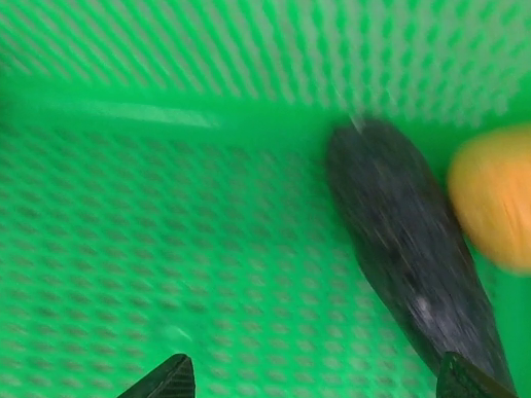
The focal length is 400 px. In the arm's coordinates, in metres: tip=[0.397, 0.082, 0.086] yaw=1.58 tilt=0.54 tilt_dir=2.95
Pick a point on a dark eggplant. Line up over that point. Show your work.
Dark eggplant: at (414, 258)
Where the gripper would land: (294, 324)
Error right in the picture ~ 0.039 m
Error up in the picture ~ 0.028 m
Picture right, in the arm's axes = (cos(yaw), sin(yaw)) = (cos(1.58), sin(1.58)) = (-0.009, 1.000)
Picture up, in the arm's axes = (-sin(yaw), cos(yaw)) = (-1.000, -0.009)
Move = error right * picture right + error up * picture up = 0.039 * (-0.009, 1.000) + 0.028 * (-1.000, -0.009) = (-0.028, 0.039) m
New position = tip + move = (0.397, 0.082) + (-0.028, 0.039) = (0.369, 0.121) m
Distance to move = sqrt((-0.028)**2 + 0.039**2) = 0.048 m
Lined up before moving (within 0.02 m)? 0.048 >= 0.02, so no
